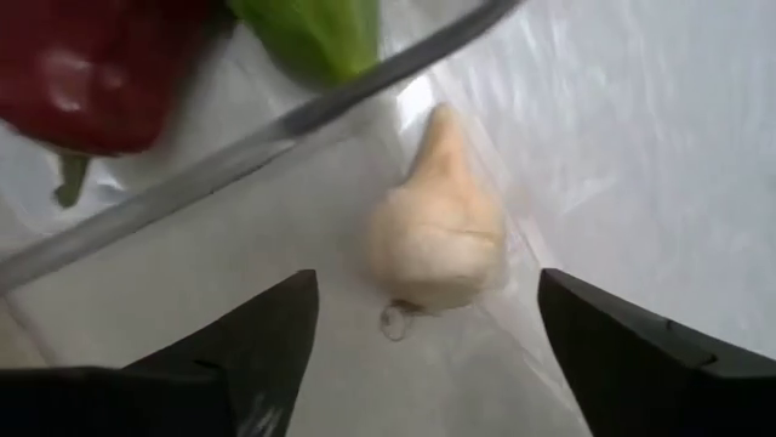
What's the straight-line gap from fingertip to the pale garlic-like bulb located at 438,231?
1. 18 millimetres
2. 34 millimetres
2
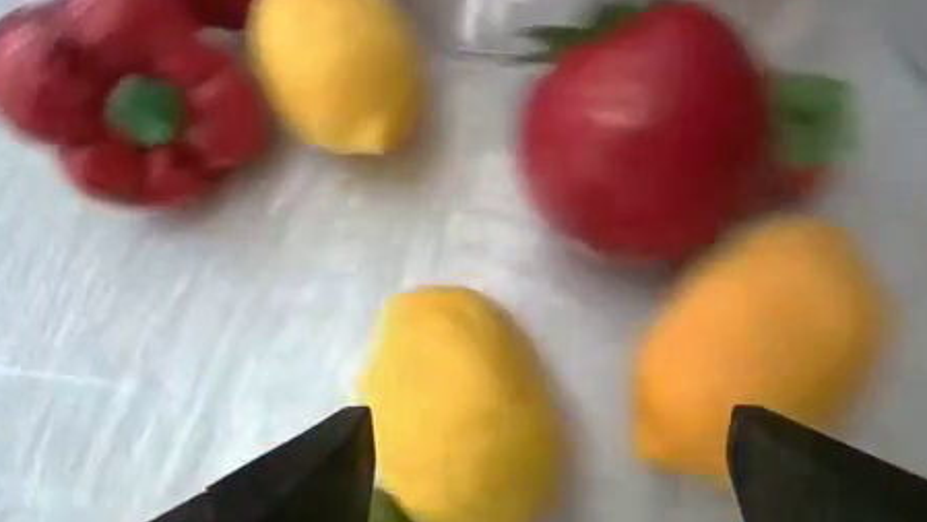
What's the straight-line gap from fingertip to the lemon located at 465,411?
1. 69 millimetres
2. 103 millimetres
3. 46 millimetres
3
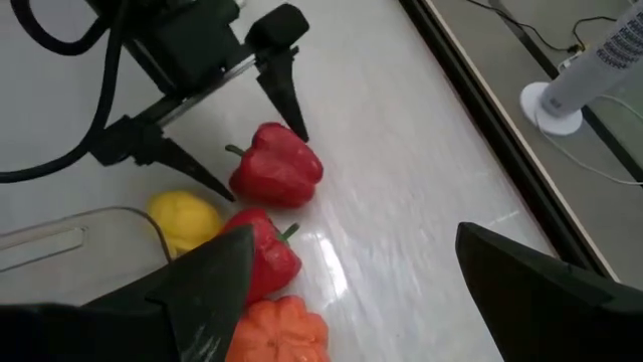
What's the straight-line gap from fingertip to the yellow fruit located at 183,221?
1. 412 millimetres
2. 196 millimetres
2
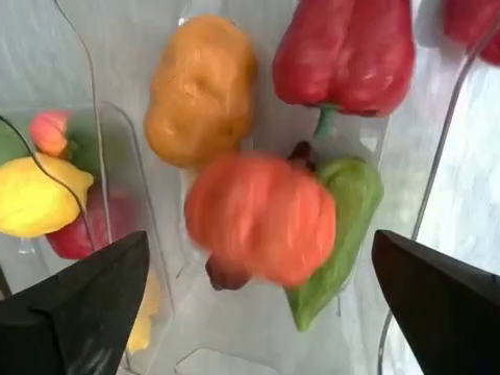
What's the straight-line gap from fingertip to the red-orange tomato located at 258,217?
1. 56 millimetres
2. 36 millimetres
1
